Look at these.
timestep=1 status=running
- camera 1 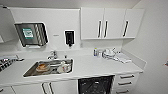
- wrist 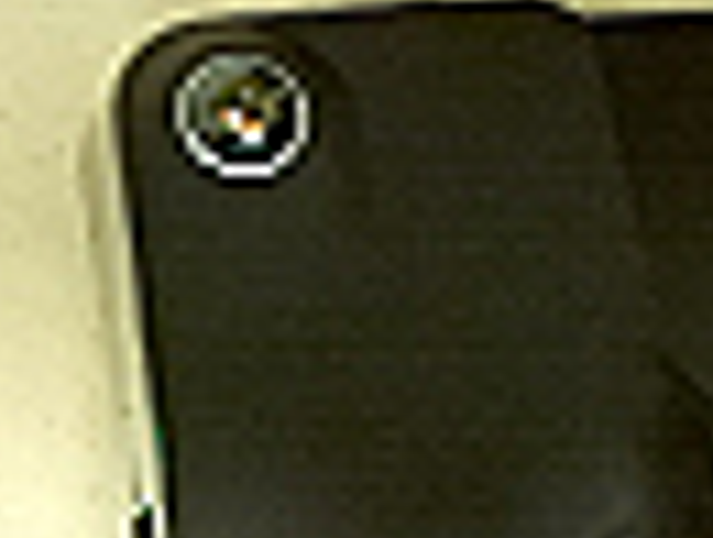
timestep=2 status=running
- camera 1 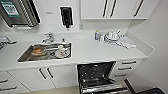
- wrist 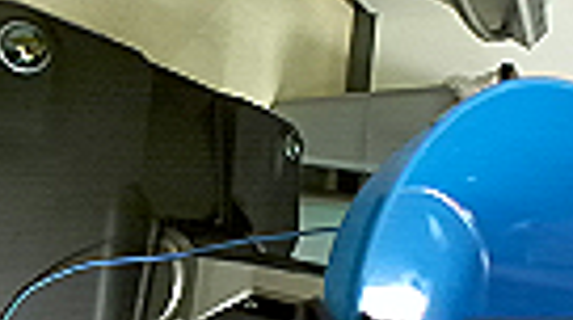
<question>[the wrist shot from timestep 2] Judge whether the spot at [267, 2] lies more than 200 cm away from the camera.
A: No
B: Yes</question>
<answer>A</answer>
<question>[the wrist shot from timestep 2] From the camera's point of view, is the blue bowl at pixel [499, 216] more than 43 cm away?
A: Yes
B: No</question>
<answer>B</answer>
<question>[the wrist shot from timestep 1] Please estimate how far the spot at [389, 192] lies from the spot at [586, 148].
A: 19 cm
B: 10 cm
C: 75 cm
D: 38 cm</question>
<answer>B</answer>
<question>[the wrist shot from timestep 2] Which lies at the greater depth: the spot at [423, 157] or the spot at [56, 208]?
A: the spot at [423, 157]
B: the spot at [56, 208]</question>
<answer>B</answer>
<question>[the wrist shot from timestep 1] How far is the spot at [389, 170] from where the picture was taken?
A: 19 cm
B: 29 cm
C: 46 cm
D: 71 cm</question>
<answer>C</answer>
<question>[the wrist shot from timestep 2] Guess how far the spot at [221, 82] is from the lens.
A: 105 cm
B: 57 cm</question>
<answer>A</answer>
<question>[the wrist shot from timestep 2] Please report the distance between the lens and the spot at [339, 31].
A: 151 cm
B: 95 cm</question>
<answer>A</answer>
